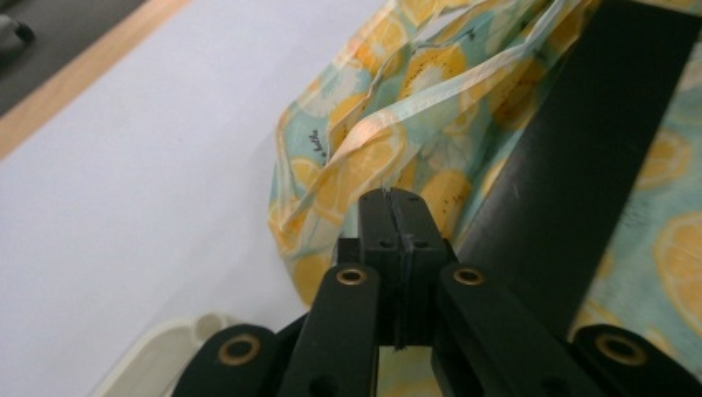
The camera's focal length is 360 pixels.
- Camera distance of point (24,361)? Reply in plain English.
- Roughly 0.204m from the viewpoint.
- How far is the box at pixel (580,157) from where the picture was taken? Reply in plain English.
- Looks like 0.153m.
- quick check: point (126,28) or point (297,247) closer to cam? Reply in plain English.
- The closer one is point (297,247).
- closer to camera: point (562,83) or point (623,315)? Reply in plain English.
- It looks like point (623,315) is nearer.
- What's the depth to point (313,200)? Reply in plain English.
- Estimated at 0.155m.
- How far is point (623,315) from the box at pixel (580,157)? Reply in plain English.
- Around 0.066m.
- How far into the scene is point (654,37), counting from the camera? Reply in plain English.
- It's 0.176m away.
